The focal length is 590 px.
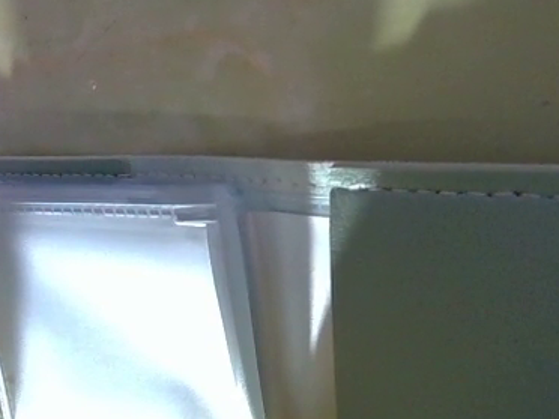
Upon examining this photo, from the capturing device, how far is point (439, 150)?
2.97 inches

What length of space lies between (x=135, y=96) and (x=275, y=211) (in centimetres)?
3.7

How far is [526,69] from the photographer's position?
0.223 feet

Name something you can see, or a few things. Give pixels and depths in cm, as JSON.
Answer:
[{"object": "bright sleeve", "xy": [111, 331], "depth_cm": 10.3}, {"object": "grey panel", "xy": [528, 362], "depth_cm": 7.0}]

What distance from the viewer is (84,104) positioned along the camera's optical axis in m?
0.111

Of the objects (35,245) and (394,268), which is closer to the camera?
(394,268)

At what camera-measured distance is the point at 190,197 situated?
0.090 m

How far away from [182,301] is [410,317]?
1.44 inches

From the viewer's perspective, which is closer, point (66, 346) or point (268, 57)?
point (268, 57)

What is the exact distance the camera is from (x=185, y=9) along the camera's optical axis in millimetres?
93

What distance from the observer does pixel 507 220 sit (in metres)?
0.067

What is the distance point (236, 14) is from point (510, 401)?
65 millimetres

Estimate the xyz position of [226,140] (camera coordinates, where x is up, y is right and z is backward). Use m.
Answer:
(0.011, -0.009, -0.094)

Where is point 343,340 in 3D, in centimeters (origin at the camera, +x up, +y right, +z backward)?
(-1.9, 0.9, -8.3)

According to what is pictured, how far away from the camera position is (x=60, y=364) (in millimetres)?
113

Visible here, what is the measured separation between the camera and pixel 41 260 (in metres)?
0.108
